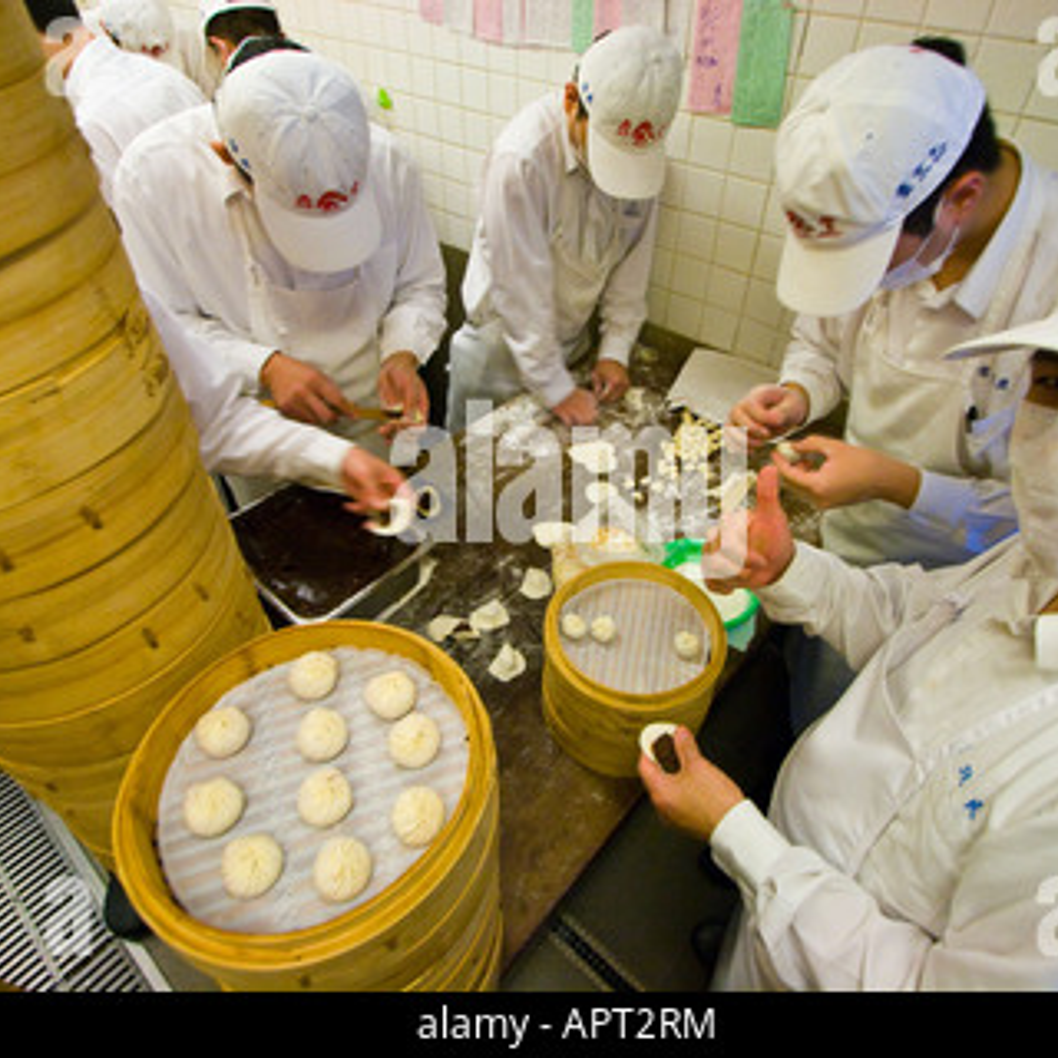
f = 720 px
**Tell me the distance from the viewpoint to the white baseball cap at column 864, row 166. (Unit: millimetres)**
The depth is 707 millimetres.

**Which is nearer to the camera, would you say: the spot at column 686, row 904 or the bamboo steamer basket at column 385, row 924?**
The bamboo steamer basket at column 385, row 924 is closest.

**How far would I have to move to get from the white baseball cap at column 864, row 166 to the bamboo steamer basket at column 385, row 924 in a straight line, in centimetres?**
Around 76.4 centimetres.

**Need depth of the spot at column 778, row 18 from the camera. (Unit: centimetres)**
The depth is 103.9 centimetres.

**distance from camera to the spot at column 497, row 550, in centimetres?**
Estimated at 93.3 centimetres.

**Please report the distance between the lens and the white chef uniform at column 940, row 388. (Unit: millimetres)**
Estimated at 889 millimetres.

